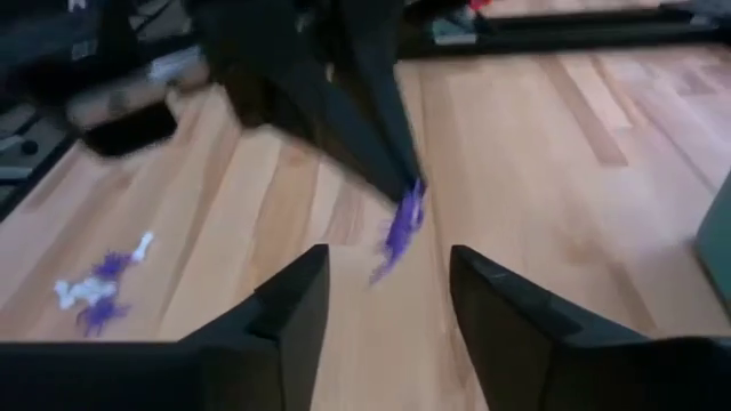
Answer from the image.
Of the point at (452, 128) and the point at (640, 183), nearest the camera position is the point at (640, 183).
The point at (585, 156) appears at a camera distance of 31.8 cm.
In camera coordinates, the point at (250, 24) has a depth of 11.2 cm.
